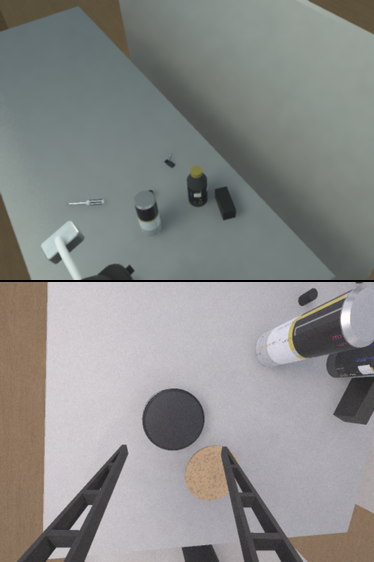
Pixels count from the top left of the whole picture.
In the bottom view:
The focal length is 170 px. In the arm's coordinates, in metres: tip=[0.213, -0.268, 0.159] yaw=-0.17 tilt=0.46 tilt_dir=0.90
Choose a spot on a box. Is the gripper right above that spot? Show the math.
Box: pixel (357, 401)
Where the gripper would land: (165, 432)
Offset right in the picture ≈ 0.341 m
Offset up in the picture ≈ 0.042 m
Picture right, in the arm's axes = (cos(yaw), sin(yaw)) = (cos(-0.17), sin(-0.17)) = (0.986, -0.169)
Picture up, in the arm's axes = (-sin(yaw), cos(yaw)) = (0.169, 0.986)
Move = offset right · picture right + offset up · picture up = 0.341 · (0.986, -0.169) + 0.042 · (0.169, 0.986) = (0.343, -0.016) m
Goal = tip + move = (0.213, -0.268) + (0.343, -0.016) = (0.556, -0.284) m
Distance to move = √(0.343² + (-0.016)²) = 0.343 m
Lined up (within 0.02 m)? 0.343 ≥ 0.02, so no
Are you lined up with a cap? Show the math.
Cap: pixel (308, 296)
Where the gripper would land: (165, 432)
Offset right in the picture ≈ 0.221 m
Offset up in the picture ≈ 0.200 m
Picture right, in the arm's axes = (cos(yaw), sin(yaw)) = (cos(-0.17), sin(-0.17)) = (0.986, -0.169)
Picture up, in the arm's axes = (-sin(yaw), cos(yaw)) = (0.169, 0.986)
Move = offset right · picture right + offset up · picture up = 0.221 · (0.986, -0.169) + 0.200 · (0.169, 0.986) = (0.252, 0.160) m
Goal = tip + move = (0.213, -0.268) + (0.252, 0.160) = (0.465, -0.108) m
Distance to move = √(0.252² + 0.160²) = 0.299 m
Lined up (within 0.02 m)? 0.299 ≥ 0.02, so no
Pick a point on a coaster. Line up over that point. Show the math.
Coaster: pixel (207, 473)
Where the gripper would land: (165, 432)
Offset right in the picture ≈ 0.073 m
Offset up in the picture ≈ -0.081 m
Picture right, in the arm's axes = (cos(yaw), sin(yaw)) = (cos(-0.17), sin(-0.17)) = (0.986, -0.169)
Picture up, in the arm's axes = (-sin(yaw), cos(yaw)) = (0.169, 0.986)
Move = offset right · picture right + offset up · picture up = 0.073 · (0.986, -0.169) + (-0.081) · (0.169, 0.986) = (0.058, -0.092) m
Goal = tip + move = (0.213, -0.268) + (0.058, -0.092) = (0.271, -0.360) m
Distance to move = √(0.058² + (-0.092)²) = 0.109 m
Lined up before moving (within 0.02 m)? 0.109 ≥ 0.02, so no
